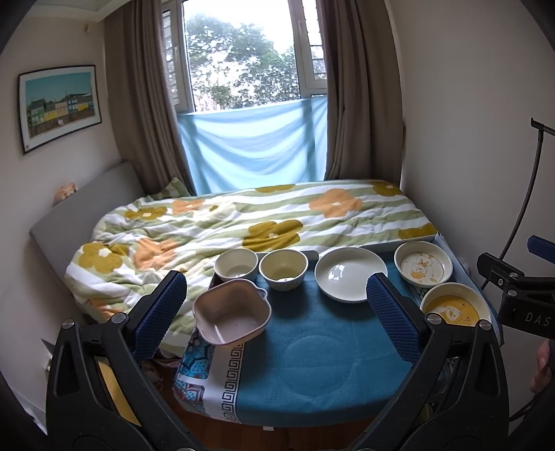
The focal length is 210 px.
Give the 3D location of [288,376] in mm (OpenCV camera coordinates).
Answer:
(18, 282, 290)

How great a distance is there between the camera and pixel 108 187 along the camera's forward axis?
112.2 centimetres

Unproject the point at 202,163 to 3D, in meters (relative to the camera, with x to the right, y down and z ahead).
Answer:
(-0.597, -0.396, 1.571)

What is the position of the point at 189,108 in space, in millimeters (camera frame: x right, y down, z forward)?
(-669, -795, 1368)

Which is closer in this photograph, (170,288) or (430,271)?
(170,288)

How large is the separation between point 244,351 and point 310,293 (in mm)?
200

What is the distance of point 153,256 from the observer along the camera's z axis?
89.8 cm

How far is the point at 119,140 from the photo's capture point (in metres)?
1.254

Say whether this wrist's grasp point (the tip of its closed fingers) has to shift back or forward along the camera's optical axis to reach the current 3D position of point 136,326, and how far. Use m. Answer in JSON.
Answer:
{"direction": "back", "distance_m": 0.070}

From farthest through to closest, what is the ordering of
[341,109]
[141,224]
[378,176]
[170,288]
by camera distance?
[378,176], [341,109], [141,224], [170,288]

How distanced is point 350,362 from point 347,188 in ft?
3.411

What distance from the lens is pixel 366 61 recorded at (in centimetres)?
100.4

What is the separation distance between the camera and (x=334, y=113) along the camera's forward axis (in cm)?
121.9

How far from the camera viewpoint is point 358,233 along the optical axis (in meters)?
0.907

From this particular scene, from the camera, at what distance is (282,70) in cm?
126.8

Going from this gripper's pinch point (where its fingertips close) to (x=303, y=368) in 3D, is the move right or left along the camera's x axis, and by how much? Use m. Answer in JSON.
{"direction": "right", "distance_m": 0.045}

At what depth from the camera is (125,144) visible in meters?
1.290

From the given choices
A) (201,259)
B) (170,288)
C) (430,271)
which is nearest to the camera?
(170,288)

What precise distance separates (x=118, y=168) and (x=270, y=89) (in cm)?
127.0

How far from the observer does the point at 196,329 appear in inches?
15.04

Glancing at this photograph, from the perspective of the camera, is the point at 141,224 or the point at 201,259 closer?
the point at 201,259

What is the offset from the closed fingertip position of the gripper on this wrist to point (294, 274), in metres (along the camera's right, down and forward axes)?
(0.040, 0.113, 0.376)

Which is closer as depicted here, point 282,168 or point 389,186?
point 389,186

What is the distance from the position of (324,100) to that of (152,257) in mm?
1449

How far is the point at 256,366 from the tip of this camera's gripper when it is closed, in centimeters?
30.7

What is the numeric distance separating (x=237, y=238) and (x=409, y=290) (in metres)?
0.749

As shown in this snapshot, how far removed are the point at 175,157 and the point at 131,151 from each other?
0.388m
